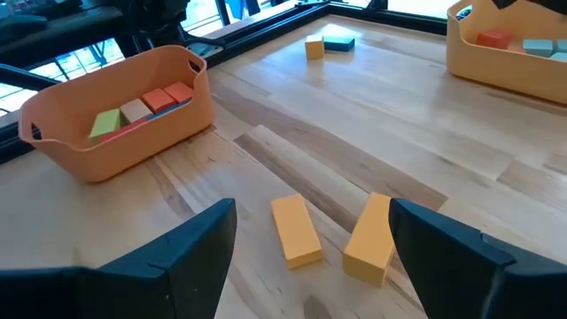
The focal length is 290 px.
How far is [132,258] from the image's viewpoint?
0.206 feet

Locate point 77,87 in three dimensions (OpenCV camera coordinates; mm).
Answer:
(-280, -96, 377)

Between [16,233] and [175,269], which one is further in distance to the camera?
[16,233]

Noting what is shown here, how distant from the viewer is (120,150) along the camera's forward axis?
323mm

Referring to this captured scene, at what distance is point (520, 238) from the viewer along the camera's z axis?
21.9 centimetres

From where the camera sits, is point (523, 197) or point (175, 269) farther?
point (523, 197)

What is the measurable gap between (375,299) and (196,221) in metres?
0.168

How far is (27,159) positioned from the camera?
400 mm

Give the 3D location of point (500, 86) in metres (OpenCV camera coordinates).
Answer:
(0.262, -0.091, 0.355)

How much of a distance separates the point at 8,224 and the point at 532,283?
0.436 meters

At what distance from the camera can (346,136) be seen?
0.336 metres

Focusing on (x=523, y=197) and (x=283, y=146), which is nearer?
(x=523, y=197)

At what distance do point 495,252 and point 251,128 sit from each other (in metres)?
0.331

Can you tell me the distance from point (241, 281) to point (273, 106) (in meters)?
0.248

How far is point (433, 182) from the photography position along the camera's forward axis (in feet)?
0.884

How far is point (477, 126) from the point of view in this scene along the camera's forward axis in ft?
1.043

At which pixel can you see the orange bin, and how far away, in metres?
(116, 124), 0.376 metres

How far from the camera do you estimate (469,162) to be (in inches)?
11.07
